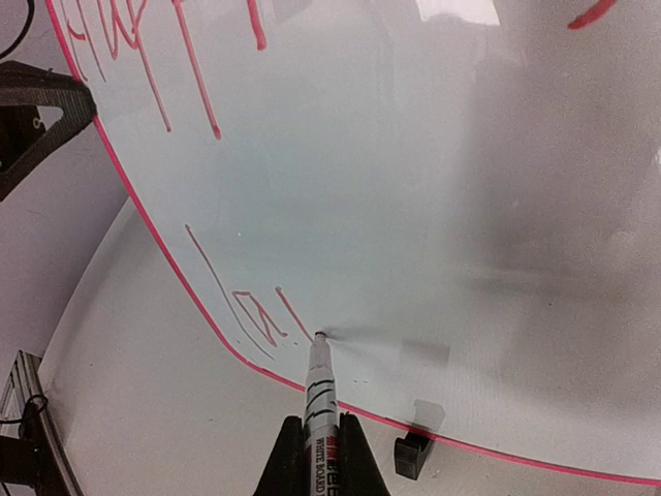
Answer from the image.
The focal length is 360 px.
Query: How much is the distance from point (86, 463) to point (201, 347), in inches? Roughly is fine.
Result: 9in
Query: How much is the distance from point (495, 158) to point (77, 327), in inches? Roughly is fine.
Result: 20in
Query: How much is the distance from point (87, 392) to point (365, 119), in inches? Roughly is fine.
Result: 17in
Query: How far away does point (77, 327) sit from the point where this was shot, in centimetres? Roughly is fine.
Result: 40cm
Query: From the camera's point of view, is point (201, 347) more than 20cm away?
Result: yes
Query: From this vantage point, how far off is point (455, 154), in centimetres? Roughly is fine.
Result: 7cm
